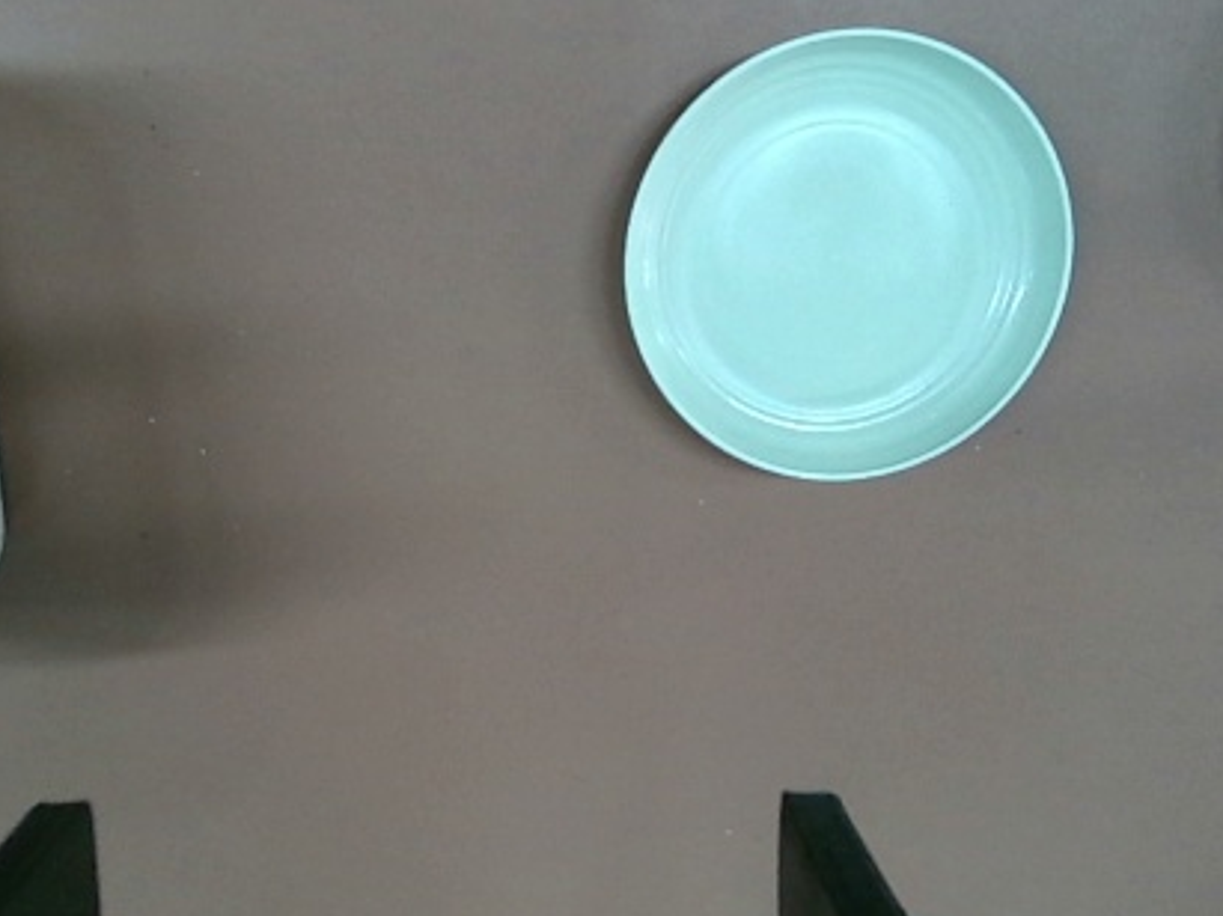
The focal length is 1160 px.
If someone accidentally deleted half the image and the pale mint-green plate at (849, 227) survived, which half went, left or right? Answer in JSON. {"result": "left"}
Suppose the left side of the image were blacked out. Would the pale mint-green plate at (849, 227) be hidden? Answer in JSON. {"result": "no"}
